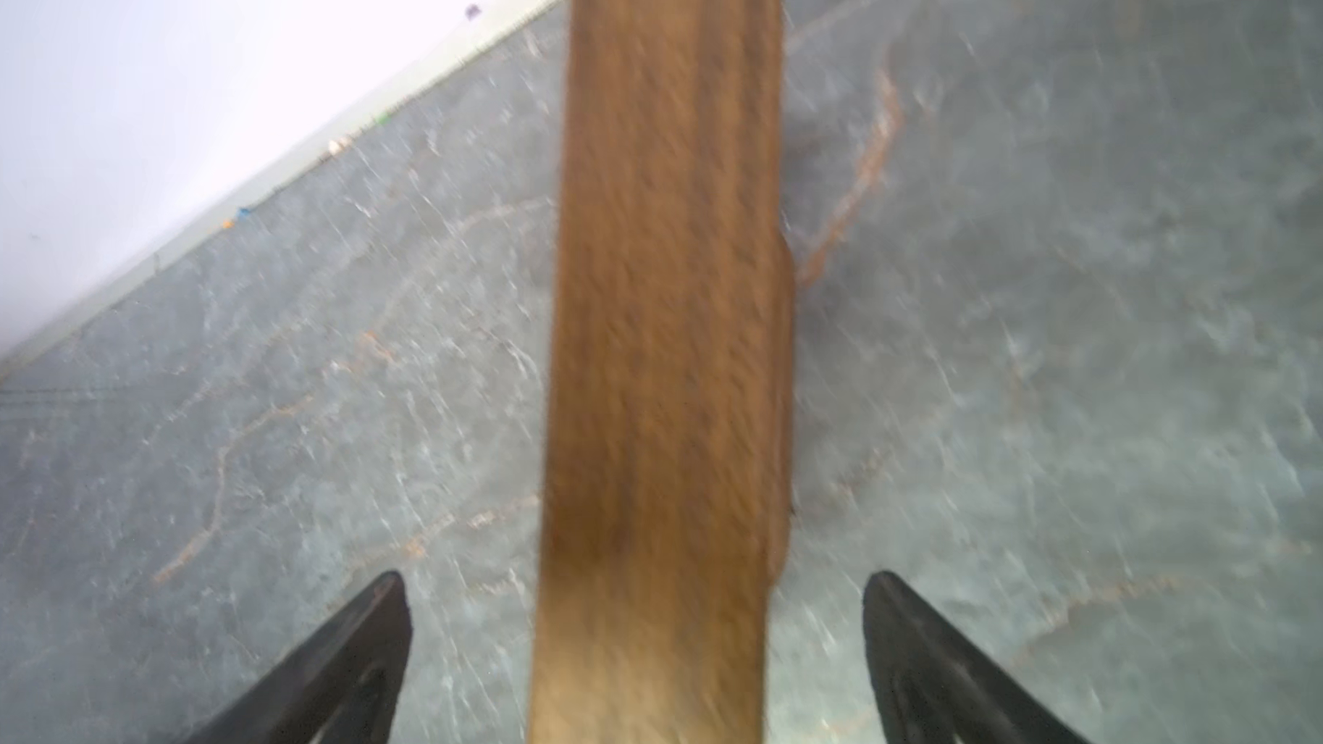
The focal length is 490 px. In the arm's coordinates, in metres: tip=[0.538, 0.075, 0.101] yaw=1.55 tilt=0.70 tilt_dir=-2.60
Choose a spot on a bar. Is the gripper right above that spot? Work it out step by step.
Bar: pixel (663, 356)
Going straight down, the gripper lands at: (733, 508)
Offset right in the image ≈ 0.006 m, after correcting for the viewing angle (in raw pixels, the point is left of the landing spot)
Offset up in the image ≈ 0.045 m
Image right, in the arm's axes = (cos(yaw), sin(yaw)) = (cos(1.55), sin(1.55)) = (0.021, 1.000)
Image up, in the arm's axes = (-sin(yaw), cos(yaw)) = (-1.000, 0.021)
Move = offset right × image right + offset up × image up = 0.006 × (0.021, 1.000) + 0.045 × (-1.000, 0.021) = (-0.045, 0.007) m
New position = tip + move = (0.538, 0.075) + (-0.045, 0.007) = (0.493, 0.082) m
Length of the move = √((-0.045)² + 0.007²) = 0.046 m
Lined up (within 0.02 m)? 0.046 ≥ 0.02, so no
